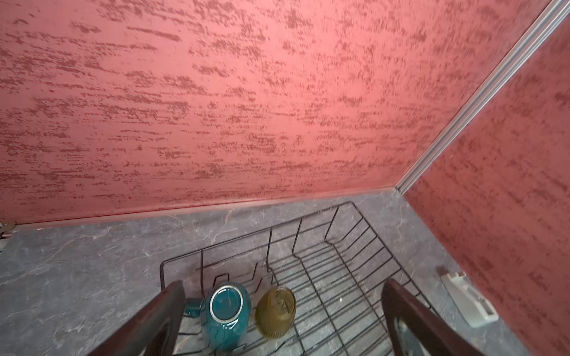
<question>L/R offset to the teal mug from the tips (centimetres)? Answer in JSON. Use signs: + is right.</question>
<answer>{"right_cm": -8.4}</answer>
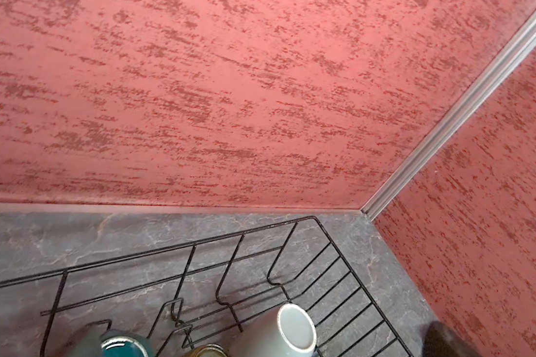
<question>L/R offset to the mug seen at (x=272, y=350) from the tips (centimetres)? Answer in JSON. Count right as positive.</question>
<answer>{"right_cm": 1.2}</answer>
